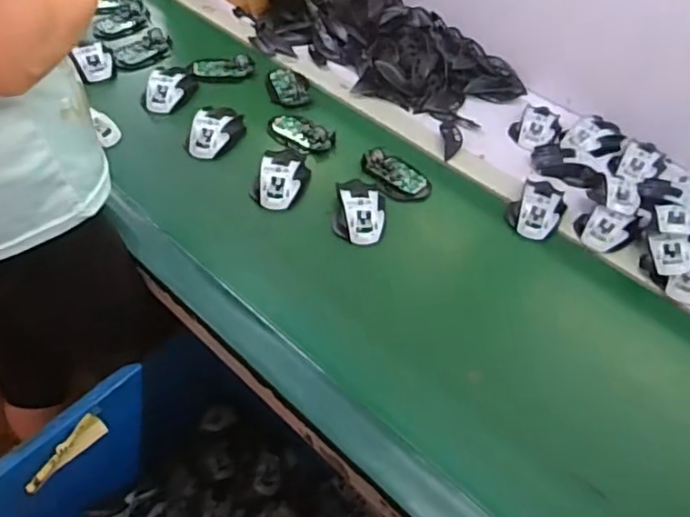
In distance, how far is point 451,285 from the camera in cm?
79.9

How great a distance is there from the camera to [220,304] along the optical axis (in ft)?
2.387

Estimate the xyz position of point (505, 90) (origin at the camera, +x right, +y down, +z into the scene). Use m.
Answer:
(0.293, -0.308, 1.107)

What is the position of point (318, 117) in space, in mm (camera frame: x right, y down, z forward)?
(-45, -239, 1029)

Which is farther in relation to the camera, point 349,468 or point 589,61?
point 589,61

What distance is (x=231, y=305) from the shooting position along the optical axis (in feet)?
2.402

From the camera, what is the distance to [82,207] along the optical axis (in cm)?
65.5

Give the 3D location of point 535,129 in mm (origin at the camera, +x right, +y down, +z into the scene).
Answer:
(318, -215, 1008)

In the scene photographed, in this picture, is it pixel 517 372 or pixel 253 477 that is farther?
pixel 253 477

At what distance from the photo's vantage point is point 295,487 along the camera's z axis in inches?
39.93

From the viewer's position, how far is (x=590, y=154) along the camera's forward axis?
973 millimetres

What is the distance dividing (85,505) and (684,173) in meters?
1.059

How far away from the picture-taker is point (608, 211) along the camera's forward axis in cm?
86.3

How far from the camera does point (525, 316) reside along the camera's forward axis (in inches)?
31.15

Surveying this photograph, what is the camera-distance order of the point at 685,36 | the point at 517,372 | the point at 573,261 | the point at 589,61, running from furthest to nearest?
the point at 589,61
the point at 685,36
the point at 573,261
the point at 517,372

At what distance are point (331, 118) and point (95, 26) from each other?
49.7 cm

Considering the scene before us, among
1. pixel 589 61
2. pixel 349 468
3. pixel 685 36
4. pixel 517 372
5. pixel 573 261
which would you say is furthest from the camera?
pixel 589 61

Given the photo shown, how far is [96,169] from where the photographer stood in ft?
2.228

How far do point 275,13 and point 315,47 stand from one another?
121 mm

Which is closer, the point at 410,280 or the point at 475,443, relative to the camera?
the point at 475,443

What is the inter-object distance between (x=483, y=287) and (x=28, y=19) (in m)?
0.583

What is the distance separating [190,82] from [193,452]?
0.627m

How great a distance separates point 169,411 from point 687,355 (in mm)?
804
